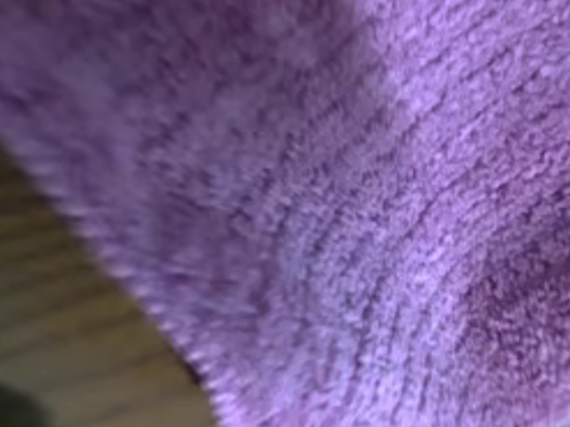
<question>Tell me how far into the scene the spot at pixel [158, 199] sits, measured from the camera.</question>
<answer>0.10 meters</answer>
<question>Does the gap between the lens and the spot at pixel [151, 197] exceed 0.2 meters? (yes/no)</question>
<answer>No</answer>
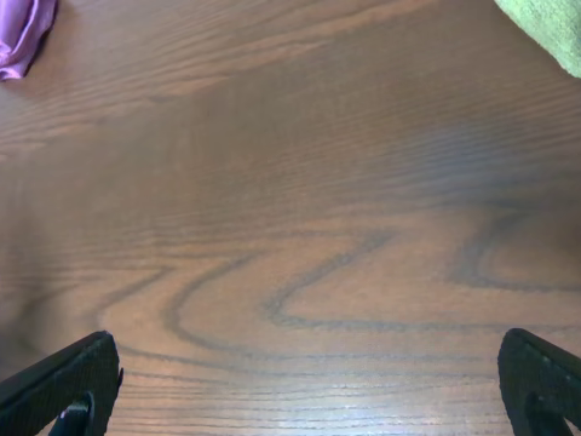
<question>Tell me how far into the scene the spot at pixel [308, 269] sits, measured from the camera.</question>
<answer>0.29 meters</answer>
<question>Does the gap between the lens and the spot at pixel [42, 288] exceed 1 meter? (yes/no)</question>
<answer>No</answer>
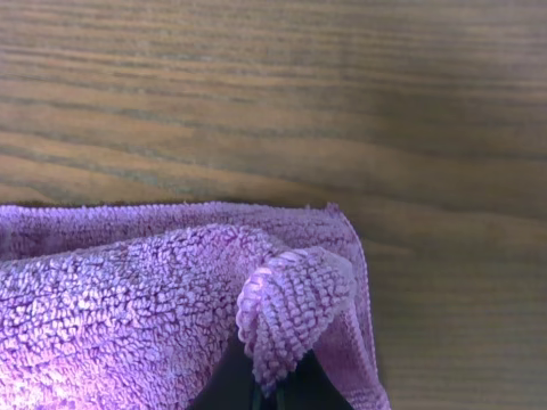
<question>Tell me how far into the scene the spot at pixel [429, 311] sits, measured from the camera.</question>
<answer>0.16 meters</answer>
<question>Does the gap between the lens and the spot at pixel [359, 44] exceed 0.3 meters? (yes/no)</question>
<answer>No</answer>
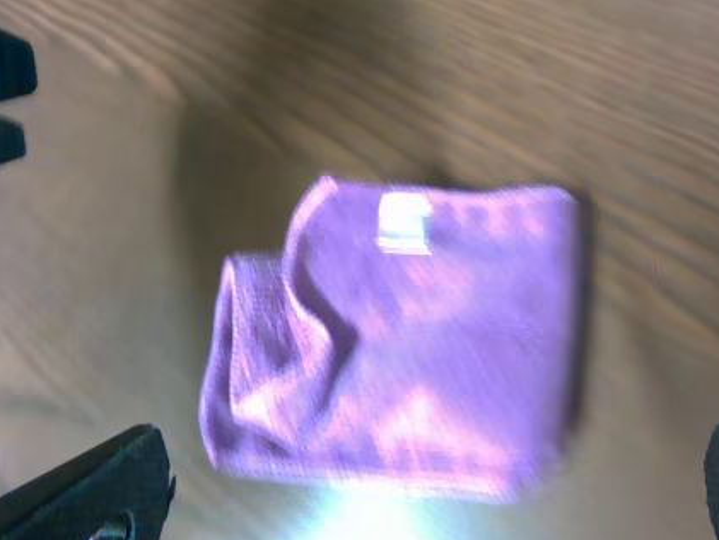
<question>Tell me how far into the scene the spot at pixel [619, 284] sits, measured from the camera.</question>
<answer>0.24 meters</answer>
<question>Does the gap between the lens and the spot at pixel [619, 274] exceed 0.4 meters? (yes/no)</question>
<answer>No</answer>
